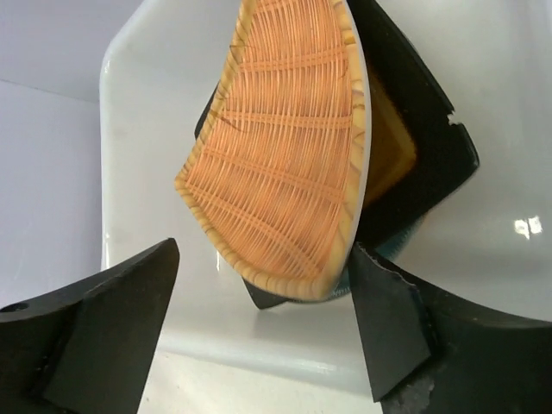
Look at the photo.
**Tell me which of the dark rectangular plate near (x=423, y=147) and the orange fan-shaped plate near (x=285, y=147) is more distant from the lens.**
The orange fan-shaped plate

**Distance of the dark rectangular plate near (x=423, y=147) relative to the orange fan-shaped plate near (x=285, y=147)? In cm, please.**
8.8 cm

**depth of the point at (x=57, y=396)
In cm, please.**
7.1 cm

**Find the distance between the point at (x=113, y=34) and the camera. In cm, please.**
43.4 cm

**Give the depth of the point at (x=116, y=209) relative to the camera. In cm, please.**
35.0 cm

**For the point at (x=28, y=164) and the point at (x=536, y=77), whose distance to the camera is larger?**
The point at (x=28, y=164)

